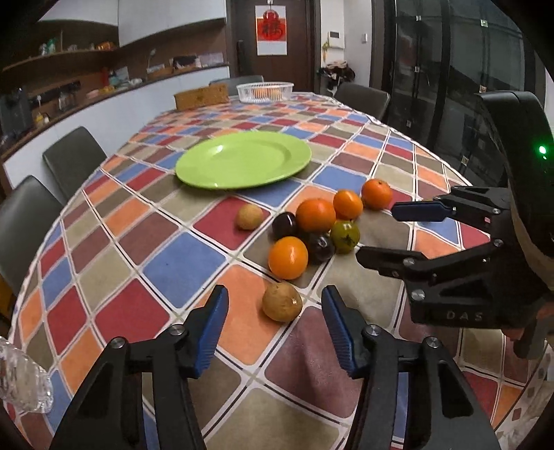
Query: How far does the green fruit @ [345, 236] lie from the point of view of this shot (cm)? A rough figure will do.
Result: I'd estimate 18cm.
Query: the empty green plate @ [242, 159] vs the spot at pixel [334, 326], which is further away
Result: That's the empty green plate @ [242, 159].
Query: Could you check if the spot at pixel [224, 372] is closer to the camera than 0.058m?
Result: No
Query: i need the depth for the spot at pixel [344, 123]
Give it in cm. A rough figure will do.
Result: That's 53cm.
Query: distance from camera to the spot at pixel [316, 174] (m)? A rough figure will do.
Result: Roughly 0.30m.
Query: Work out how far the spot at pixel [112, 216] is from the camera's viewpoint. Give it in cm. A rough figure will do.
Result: I'd estimate 25cm.
